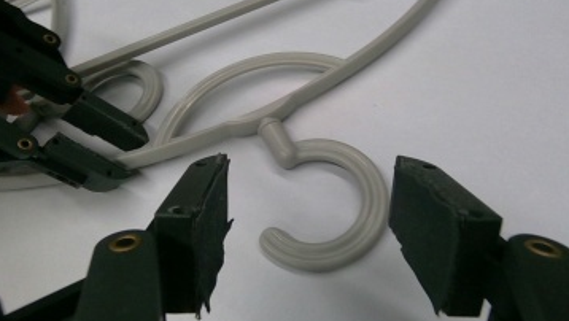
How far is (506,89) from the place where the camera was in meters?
0.19

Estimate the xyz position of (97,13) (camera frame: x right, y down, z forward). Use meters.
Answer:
(-0.164, -0.129, 0.295)

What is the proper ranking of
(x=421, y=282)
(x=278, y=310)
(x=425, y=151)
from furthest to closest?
(x=425, y=151)
(x=278, y=310)
(x=421, y=282)

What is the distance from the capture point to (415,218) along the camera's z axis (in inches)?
3.44

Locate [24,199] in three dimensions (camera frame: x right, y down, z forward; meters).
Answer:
(-0.145, 0.022, 0.187)

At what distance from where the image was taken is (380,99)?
196 mm

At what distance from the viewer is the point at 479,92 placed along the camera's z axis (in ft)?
0.62

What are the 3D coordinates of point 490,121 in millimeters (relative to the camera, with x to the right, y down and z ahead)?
(105, -20, 177)

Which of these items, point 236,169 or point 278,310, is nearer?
point 278,310

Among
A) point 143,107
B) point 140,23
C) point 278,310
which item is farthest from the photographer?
point 140,23

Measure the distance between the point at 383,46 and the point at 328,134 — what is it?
0.253 feet

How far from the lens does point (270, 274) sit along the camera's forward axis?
0.15 m

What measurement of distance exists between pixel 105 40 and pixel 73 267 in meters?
0.19

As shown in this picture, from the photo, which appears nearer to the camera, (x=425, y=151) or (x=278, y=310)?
(x=278, y=310)

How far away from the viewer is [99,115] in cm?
17.5

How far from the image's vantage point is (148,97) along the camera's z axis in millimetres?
213

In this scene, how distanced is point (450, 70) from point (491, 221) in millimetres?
157

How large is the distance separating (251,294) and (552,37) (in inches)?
8.81

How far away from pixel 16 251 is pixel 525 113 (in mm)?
266

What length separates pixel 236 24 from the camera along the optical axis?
10.11 inches

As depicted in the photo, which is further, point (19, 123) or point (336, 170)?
point (19, 123)

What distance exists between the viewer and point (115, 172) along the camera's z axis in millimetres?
170

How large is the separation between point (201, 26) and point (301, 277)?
0.20 m
